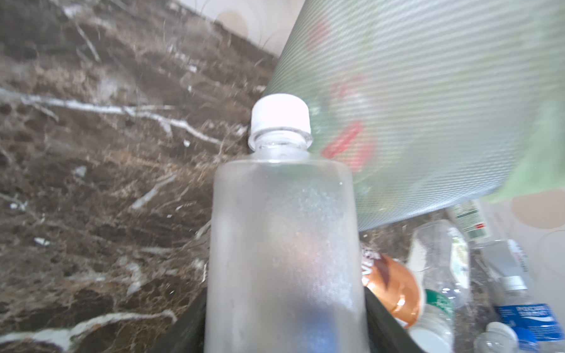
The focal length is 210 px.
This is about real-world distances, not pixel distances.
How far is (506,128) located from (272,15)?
37.4cm

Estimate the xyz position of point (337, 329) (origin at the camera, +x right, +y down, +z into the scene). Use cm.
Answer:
(1.7, 4.4, 6.4)

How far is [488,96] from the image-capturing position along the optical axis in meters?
0.094

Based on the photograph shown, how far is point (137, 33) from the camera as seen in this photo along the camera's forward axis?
24.8 centimetres

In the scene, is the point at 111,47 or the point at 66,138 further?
the point at 111,47

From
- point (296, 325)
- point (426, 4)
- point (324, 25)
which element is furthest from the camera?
point (324, 25)

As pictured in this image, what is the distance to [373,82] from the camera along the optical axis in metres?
0.120

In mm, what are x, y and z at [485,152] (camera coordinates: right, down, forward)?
(109, -12, 112)

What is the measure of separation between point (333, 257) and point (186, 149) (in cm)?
19.2

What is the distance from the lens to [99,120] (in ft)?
0.611

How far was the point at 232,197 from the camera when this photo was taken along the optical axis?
0.072 m

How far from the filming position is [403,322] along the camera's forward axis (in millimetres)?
196

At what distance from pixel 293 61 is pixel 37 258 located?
21.2 centimetres

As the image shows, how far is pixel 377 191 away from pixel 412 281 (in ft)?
0.345

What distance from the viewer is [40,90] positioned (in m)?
0.174

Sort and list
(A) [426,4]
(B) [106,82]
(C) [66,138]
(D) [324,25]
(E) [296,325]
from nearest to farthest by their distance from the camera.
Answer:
(E) [296,325]
(A) [426,4]
(D) [324,25]
(C) [66,138]
(B) [106,82]

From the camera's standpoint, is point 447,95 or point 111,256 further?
point 111,256

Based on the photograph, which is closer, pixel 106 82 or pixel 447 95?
pixel 447 95

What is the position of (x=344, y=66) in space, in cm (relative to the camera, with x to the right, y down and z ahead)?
(3.8, -6.2, 12.9)

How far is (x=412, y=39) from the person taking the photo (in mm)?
100

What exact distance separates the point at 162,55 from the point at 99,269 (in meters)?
0.222

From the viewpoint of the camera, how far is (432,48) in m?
0.097
